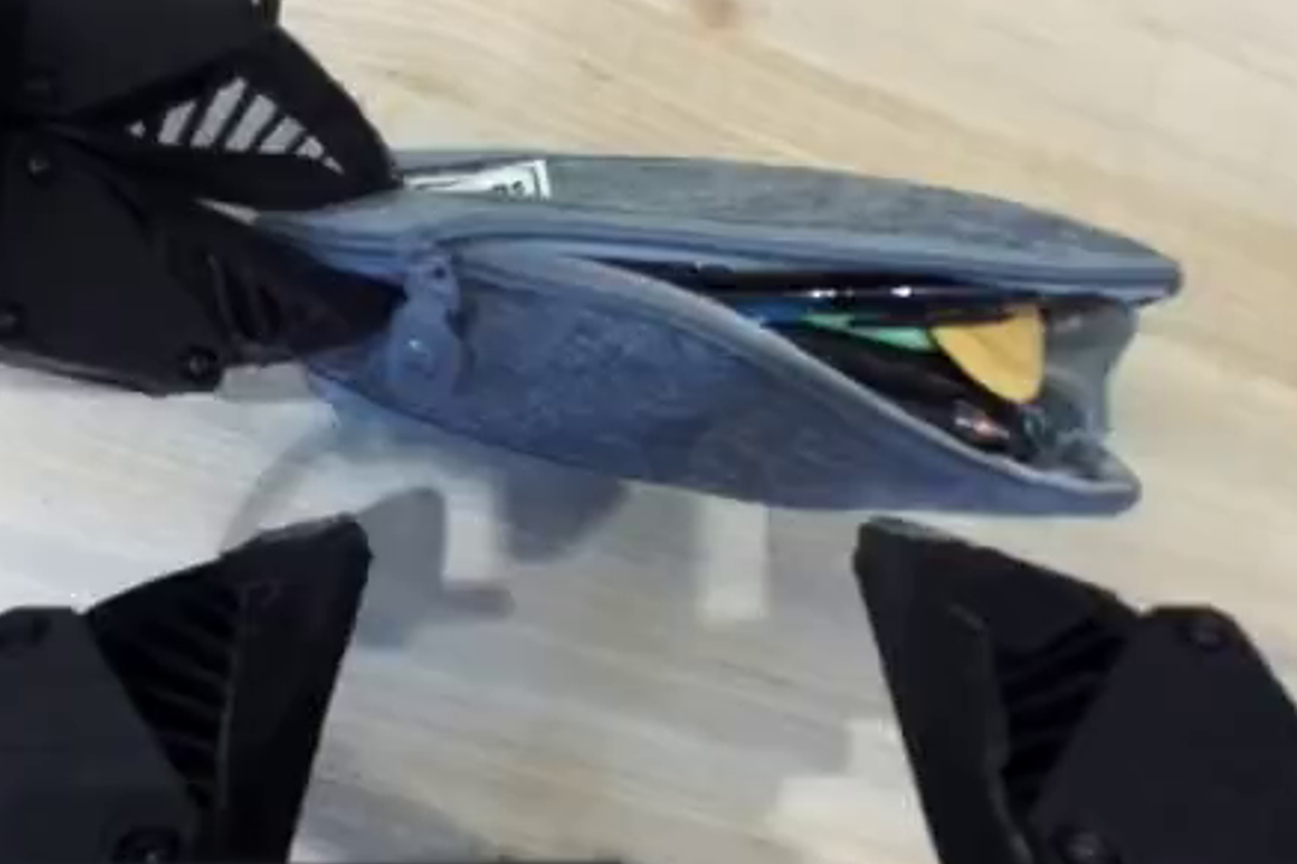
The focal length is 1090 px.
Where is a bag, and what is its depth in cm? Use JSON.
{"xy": [583, 339], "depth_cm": 24.8}
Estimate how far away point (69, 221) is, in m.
0.202
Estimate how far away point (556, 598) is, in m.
0.326
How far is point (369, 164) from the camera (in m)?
0.249
